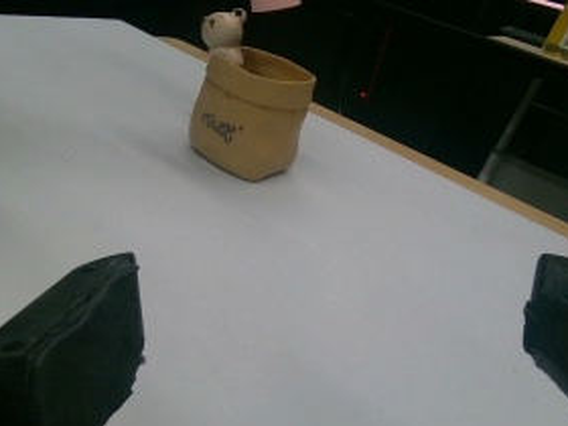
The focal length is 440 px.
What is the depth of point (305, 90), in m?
0.302
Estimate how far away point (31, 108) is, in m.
0.338
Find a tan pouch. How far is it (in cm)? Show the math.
Location: (250, 112)
Endpoints: (199, 97), (298, 129)
Apparent size = √((298 − 199)² + (129 − 97)²) = 104 px
Physical size ≈ 7.5 cm
Distance = focal length × physical size ÷ apparent size = 440 × 7.5 ÷ 104 = 31.7 cm
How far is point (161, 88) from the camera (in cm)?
44.7
